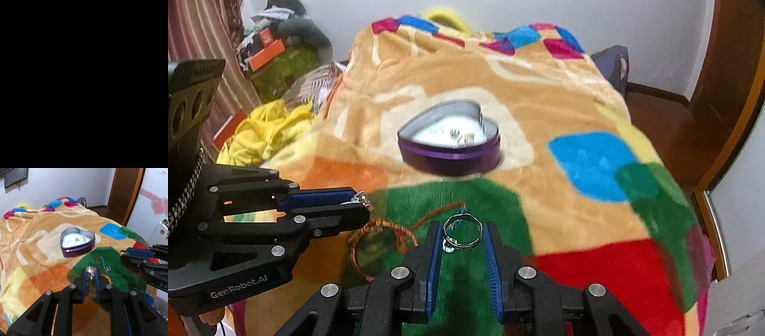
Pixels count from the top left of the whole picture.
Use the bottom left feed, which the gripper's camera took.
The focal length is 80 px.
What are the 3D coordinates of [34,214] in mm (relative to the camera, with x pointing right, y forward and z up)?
(-336, 411, 242)

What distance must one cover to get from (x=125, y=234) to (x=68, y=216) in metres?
0.254

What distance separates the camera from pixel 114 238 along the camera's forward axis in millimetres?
253

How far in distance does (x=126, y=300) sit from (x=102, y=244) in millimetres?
188

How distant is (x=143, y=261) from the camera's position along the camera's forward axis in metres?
0.098

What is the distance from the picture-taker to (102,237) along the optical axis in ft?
0.839

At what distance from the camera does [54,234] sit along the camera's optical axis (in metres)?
0.265

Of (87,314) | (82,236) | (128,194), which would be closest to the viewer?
(87,314)

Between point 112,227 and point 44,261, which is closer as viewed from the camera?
point 44,261

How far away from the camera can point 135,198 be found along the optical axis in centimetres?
73.5

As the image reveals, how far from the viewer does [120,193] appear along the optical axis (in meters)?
1.368

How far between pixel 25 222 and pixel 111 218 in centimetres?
166.2

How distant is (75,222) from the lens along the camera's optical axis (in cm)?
31.1

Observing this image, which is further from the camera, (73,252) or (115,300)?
(73,252)

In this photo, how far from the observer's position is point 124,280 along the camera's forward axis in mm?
159

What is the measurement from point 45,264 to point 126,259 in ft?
0.594

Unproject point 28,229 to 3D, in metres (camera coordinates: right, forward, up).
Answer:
(-0.233, 0.259, 0.091)
